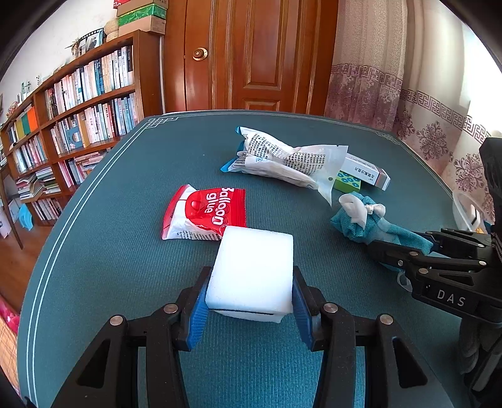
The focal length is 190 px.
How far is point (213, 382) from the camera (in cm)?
8.9
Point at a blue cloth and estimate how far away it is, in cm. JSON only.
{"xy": [379, 228], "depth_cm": 14.4}
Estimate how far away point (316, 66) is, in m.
0.708
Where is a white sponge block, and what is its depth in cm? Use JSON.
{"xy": [250, 285], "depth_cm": 9.9}
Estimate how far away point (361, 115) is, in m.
0.515
